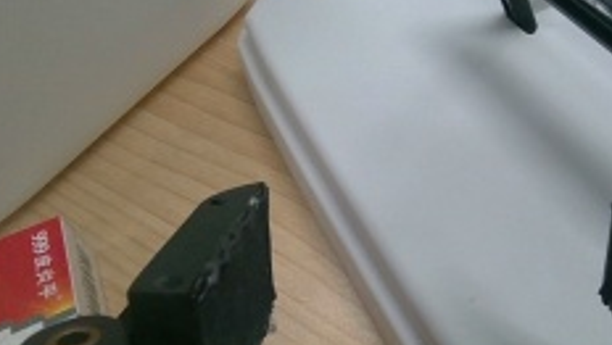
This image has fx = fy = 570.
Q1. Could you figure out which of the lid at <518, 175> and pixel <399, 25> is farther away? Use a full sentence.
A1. Depth comparison of the lid at <518, 175> and pixel <399, 25>: the farther is pixel <399, 25>.

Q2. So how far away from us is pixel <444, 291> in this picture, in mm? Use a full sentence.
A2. From the viewpoint of this photo, pixel <444, 291> is 134 millimeters away.

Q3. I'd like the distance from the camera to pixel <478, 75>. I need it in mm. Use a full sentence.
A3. Seen from the camera, pixel <478, 75> lies at a depth of 176 millimeters.

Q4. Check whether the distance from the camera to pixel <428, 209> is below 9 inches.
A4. yes

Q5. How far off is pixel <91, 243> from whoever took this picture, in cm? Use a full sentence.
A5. From the lens, pixel <91, 243> is about 19.8 centimeters away.

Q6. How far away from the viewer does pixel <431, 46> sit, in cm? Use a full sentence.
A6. Relative to the camera, pixel <431, 46> sits at a depth of 18.8 centimeters.

